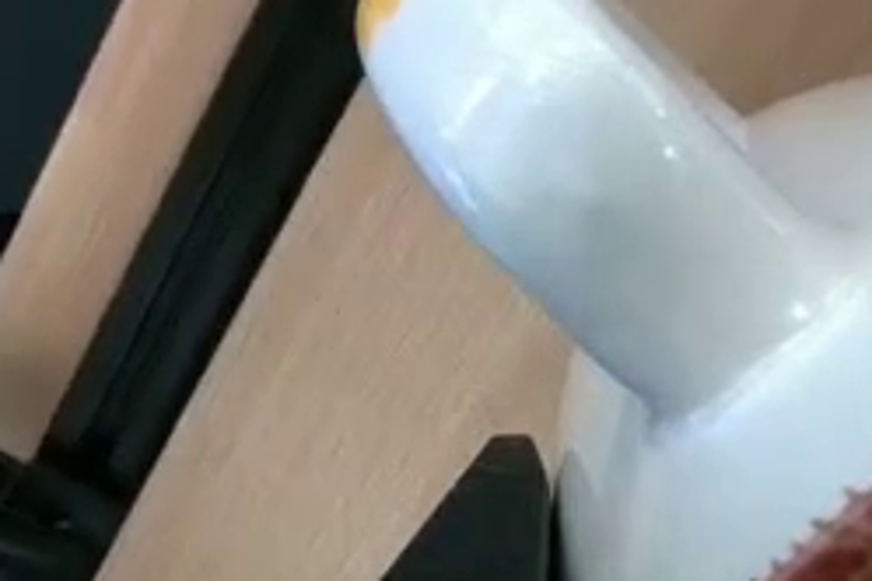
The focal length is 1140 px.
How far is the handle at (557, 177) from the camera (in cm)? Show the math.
Physical size ≈ 1.6 cm
Edge pixels: (485, 250), (670, 64)
Apparent size = √((670 - 485)² + (250 - 64)²) = 262 px
Depth = focal length × physical size / apparent size = 1140 × 1.6 / 262 = 7.0 cm
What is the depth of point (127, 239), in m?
0.21
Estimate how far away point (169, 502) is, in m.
0.19
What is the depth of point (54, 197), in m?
0.22
